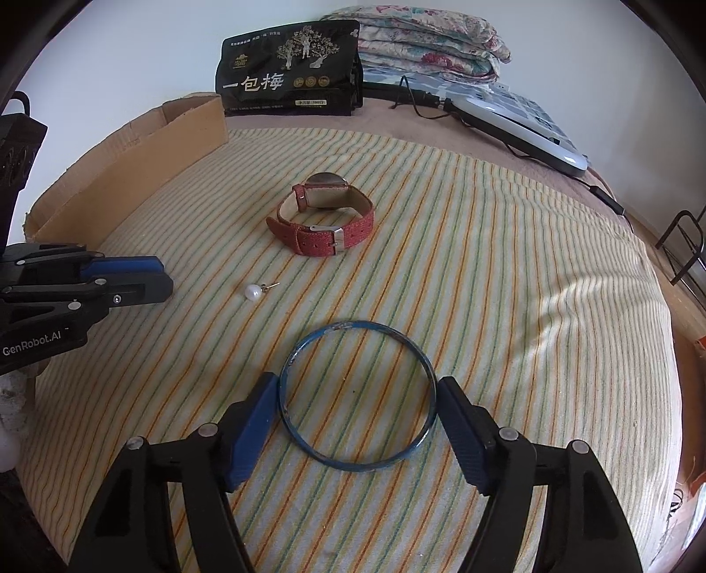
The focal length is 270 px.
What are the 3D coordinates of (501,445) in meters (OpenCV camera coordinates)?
(0.043, 0.041, 0.063)

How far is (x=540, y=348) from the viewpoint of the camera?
0.13 metres

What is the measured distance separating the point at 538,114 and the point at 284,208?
1094 mm

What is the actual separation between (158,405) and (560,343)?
0.23 meters

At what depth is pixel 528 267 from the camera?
0.516ft

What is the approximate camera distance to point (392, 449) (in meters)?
0.10

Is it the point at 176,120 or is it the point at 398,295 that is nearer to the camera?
the point at 398,295

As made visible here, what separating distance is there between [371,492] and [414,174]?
22.5 cm

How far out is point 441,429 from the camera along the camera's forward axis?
0.348 feet

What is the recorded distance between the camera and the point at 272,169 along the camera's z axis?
0.21m

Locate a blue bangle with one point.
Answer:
(358, 463)

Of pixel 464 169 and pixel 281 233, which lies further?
pixel 464 169

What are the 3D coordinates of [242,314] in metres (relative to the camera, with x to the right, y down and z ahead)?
(-0.058, 0.004, 0.133)

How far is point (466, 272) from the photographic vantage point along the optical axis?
15.2 cm

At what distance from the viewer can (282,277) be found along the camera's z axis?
147mm

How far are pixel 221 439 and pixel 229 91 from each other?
0.48m

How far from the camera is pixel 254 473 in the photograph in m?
0.09

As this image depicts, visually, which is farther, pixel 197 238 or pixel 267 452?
pixel 197 238

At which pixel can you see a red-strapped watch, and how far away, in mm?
(324,231), 139 mm
